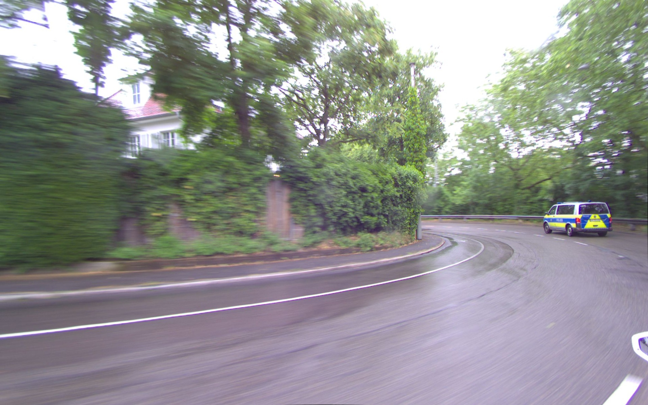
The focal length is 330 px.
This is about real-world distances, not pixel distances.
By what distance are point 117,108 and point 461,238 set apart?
17.7 m

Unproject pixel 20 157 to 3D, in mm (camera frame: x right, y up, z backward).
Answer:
(-5870, 880, -6371)

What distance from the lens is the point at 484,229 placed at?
2616 centimetres

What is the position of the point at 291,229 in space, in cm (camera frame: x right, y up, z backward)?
(-116, -78, -1100)

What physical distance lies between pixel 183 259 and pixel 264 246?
229cm

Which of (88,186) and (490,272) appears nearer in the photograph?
(88,186)

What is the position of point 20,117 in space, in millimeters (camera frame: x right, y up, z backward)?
(-5890, 1609, -6403)

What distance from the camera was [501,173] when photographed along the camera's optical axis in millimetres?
35541

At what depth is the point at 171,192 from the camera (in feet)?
28.6

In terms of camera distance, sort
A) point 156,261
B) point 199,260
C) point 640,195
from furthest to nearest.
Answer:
point 640,195 > point 199,260 > point 156,261

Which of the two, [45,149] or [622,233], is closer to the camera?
[45,149]

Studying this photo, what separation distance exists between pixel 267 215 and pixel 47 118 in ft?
18.8

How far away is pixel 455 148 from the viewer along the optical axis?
51681 millimetres

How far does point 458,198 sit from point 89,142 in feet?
154

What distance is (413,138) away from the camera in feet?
61.8

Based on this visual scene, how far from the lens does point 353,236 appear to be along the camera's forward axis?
43.6ft

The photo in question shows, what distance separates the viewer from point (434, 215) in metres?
47.7

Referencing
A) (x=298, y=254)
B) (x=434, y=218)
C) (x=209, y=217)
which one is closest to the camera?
(x=209, y=217)

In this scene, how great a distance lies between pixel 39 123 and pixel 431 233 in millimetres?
20490

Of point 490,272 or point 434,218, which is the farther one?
point 434,218

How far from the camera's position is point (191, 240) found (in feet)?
28.6

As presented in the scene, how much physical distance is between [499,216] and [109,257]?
38.8 m

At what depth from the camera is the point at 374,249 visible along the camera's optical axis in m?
12.5
